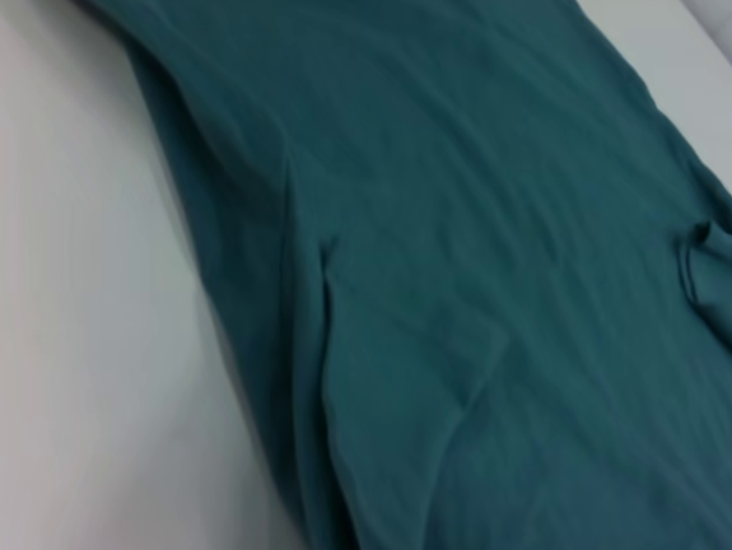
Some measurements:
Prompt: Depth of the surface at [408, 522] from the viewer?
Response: 24.2 centimeters

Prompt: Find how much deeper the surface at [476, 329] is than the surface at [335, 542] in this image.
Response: 9.6 centimeters

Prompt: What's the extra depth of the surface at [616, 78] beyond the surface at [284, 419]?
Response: 38.1 centimeters

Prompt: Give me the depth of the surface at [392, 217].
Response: 34.7 centimeters

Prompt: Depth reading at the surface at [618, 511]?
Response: 31.6 centimeters

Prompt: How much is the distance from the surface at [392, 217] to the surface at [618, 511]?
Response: 15.3 centimeters

